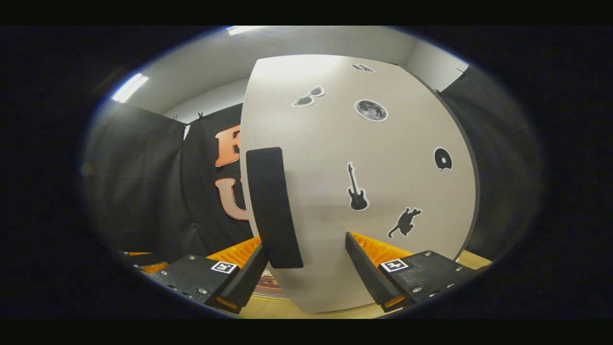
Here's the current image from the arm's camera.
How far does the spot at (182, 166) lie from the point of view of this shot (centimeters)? 83.6 centimeters
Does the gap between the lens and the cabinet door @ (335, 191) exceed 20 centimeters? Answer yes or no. No
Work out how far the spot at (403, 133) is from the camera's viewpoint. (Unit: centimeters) 16.3 centimeters
